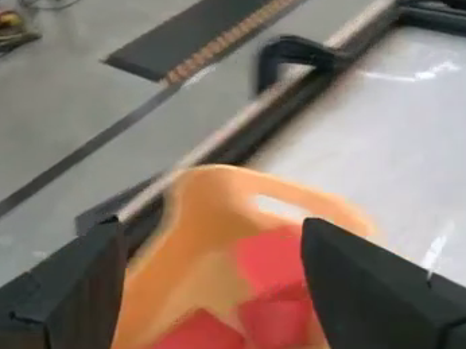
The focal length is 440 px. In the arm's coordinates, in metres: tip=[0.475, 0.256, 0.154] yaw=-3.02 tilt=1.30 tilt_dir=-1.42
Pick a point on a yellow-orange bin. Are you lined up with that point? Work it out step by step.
Yellow-orange bin: pixel (206, 201)
Going straight down, the gripper lands: below the picture
Gap right in the picture ~ -0.003 m
Gap up in the picture ~ 0.112 m
Picture right, in the arm's axes = (cos(yaw), sin(yaw)) = (cos(-3.02), sin(-3.02)) = (-0.993, -0.121)
Picture up, in the arm's axes = (-sin(yaw), cos(yaw)) = (0.121, -0.993)
Move = gap right * picture right + gap up * picture up = -0.003 * (-0.993, -0.121) + 0.112 * (0.121, -0.993) = (0.017, -0.111) m
Goal = tip + move = (0.475, 0.256) + (0.017, -0.111) = (0.492, 0.145) m
Distance to move = sqrt(0.017**2 + (-0.111)**2) = 0.112 m
Lined up (within 0.02 m)? 0.112 >= 0.02, so no
